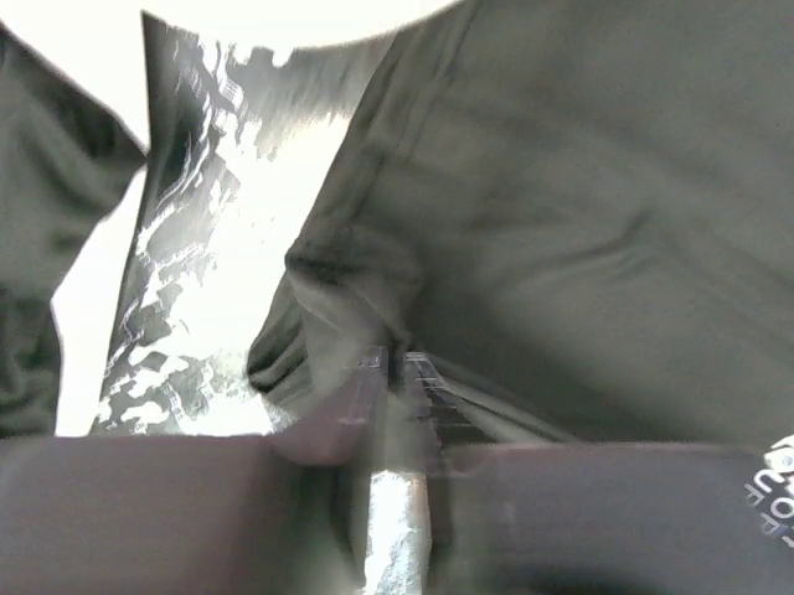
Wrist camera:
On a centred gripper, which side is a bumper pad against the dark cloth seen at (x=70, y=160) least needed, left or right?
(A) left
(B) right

B

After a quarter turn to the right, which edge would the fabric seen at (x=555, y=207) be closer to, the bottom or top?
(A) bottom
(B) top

A

